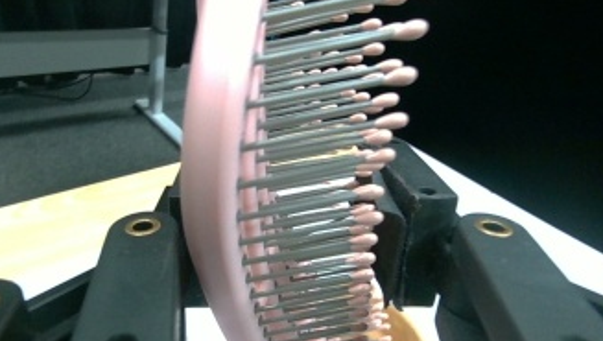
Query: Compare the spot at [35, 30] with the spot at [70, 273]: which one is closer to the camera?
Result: The spot at [70, 273].
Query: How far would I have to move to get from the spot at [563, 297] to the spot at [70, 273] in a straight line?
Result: 27 cm.
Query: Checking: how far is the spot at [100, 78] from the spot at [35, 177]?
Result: 88 cm.
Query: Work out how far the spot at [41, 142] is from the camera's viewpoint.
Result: 142 cm.
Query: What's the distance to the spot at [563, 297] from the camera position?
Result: 6 cm.
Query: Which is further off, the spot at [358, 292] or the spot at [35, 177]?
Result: The spot at [35, 177].
